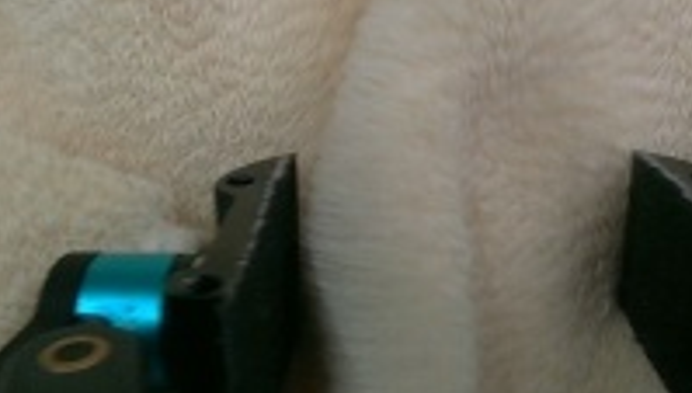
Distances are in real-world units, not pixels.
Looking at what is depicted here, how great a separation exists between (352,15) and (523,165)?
0.035 metres

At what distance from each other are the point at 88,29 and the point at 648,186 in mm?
85

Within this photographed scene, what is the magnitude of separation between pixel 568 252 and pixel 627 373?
0.062ft

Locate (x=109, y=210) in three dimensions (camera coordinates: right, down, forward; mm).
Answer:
(-34, 2, 111)

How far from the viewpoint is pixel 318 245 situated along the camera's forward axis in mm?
101

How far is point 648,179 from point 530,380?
3.2cm

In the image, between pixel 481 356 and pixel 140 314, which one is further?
pixel 481 356

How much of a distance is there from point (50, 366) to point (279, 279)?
29 mm

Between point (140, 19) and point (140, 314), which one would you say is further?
point (140, 19)

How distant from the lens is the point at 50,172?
0.113 m

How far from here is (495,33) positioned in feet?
0.340

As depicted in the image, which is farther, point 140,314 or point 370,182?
point 370,182

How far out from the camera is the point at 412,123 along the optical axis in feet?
0.328

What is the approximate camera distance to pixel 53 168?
113mm

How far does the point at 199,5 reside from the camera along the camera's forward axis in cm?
11.8

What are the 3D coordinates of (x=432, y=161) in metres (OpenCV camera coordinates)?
(0.012, -0.005, 0.100)

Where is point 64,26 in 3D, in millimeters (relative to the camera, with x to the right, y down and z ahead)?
(-43, -26, 119)

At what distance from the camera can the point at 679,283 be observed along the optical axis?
0.283 feet

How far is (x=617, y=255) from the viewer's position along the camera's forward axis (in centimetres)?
10.9

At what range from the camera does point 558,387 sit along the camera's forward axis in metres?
0.105
